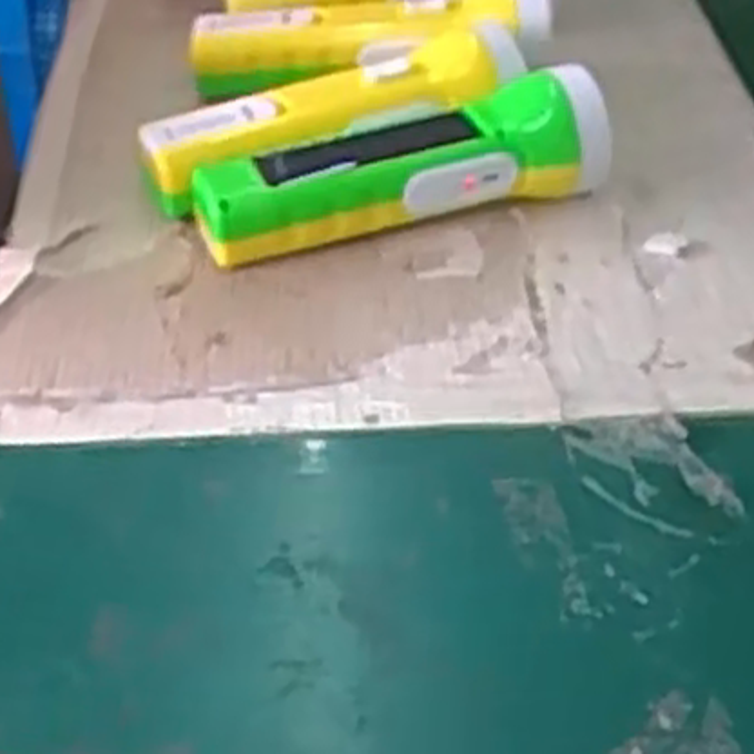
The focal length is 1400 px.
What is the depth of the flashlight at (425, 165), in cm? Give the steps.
Endpoints: (193, 208), (609, 119)
Physical size: about 17.4 cm
Size in the image = sqrt((609 - 193)^2 + (208 - 119)^2) = 425 px
Depth = focal length * physical size / size in the image = 1400 * 17.4 / 425 = 57.3 cm
